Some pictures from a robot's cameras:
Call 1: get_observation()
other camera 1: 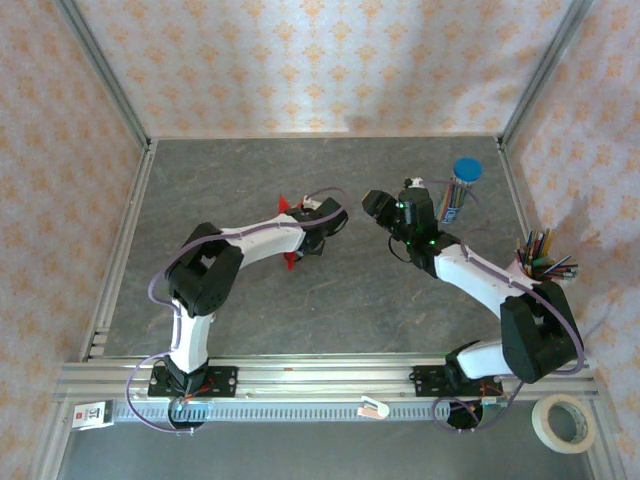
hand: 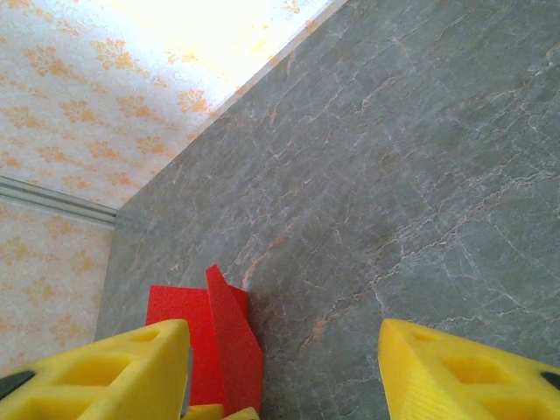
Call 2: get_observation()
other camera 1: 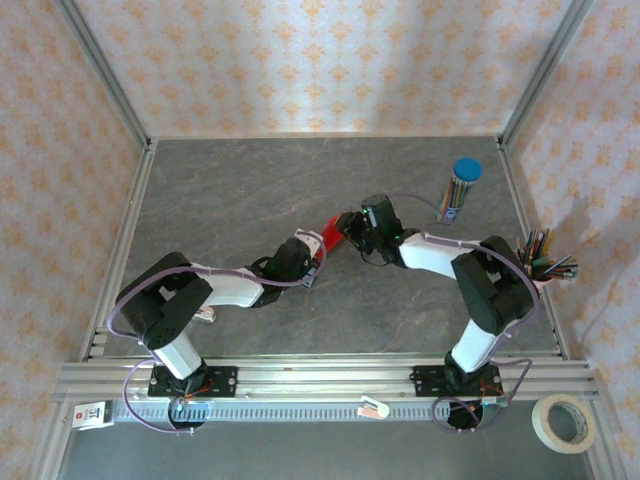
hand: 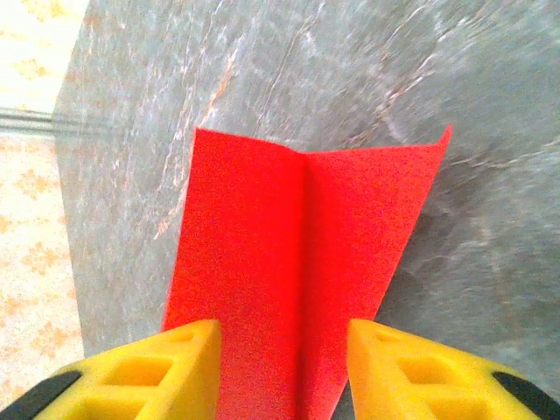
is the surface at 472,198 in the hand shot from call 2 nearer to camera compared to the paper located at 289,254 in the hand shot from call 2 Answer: yep
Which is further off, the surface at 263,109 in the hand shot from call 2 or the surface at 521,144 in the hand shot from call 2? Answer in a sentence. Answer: In terms of distance to the camera, between the surface at 263,109 in the hand shot from call 2 and the surface at 521,144 in the hand shot from call 2 the larger belongs to the surface at 263,109 in the hand shot from call 2.
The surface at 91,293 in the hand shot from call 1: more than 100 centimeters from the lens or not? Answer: nope
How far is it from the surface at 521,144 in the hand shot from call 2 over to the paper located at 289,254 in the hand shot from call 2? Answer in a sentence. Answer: The real-world distance between the surface at 521,144 in the hand shot from call 2 and the paper located at 289,254 in the hand shot from call 2 is approximately 9.3 centimeters.
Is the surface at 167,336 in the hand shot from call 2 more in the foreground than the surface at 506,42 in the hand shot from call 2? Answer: yep
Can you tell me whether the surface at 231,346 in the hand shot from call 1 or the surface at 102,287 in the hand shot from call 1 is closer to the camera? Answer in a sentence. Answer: Between the surface at 231,346 in the hand shot from call 1 and the surface at 102,287 in the hand shot from call 1, the one that comes first in depth is the surface at 231,346 in the hand shot from call 1.
